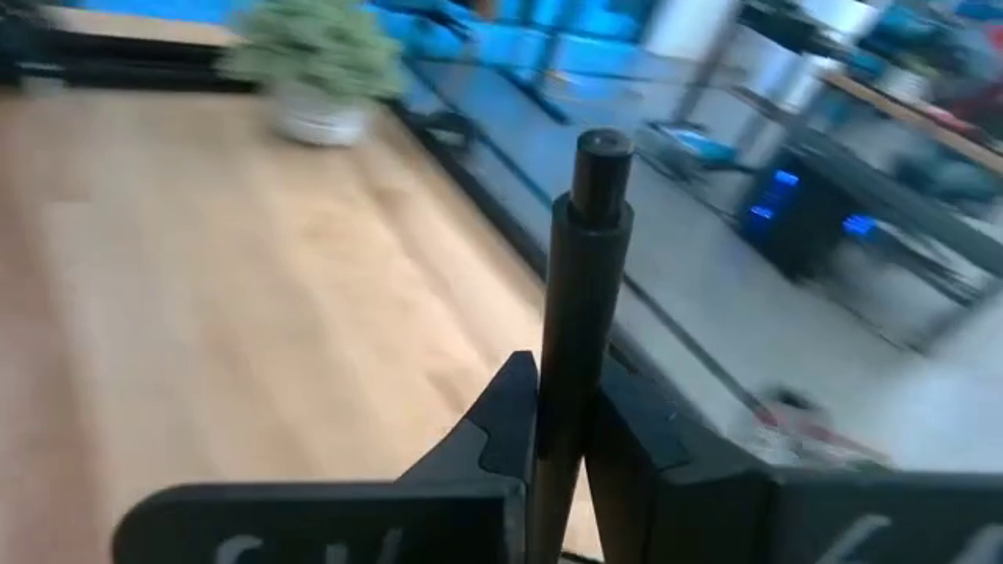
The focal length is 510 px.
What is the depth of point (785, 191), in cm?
251.7
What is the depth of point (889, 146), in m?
2.478
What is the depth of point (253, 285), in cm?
34.7
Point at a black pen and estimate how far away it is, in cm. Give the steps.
Pixel: (579, 336)
Edge pixels: (543, 343), (607, 348)
Apparent size = sqrt((607 - 543)^2 + (348 - 343)^2) = 64 px
True size ≈ 1.0 cm
Distance = focal length * true size / apparent size = 510 * 1.0 / 64 = 8.0 cm
